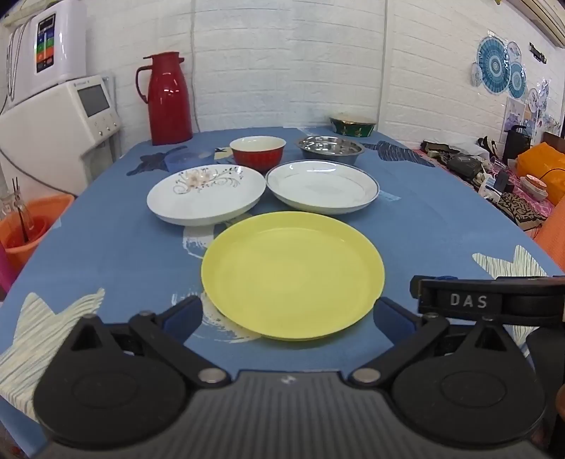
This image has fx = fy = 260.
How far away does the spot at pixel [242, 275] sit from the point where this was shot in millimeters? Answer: 268 mm
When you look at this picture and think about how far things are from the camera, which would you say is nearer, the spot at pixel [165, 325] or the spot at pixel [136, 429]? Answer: The spot at pixel [136, 429]
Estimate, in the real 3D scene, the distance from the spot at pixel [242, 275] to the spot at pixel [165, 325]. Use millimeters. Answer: 175 mm
